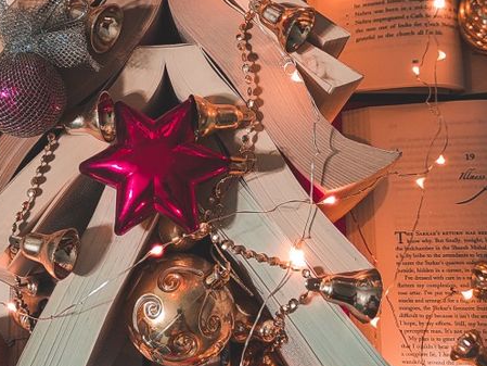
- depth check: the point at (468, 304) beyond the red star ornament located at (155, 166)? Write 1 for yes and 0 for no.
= 1
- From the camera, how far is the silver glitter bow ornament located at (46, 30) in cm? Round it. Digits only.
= 57
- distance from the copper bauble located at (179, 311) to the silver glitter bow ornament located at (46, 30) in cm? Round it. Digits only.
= 19
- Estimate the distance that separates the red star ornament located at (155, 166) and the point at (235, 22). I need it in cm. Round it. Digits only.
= 12
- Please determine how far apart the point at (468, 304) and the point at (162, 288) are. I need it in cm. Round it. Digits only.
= 31
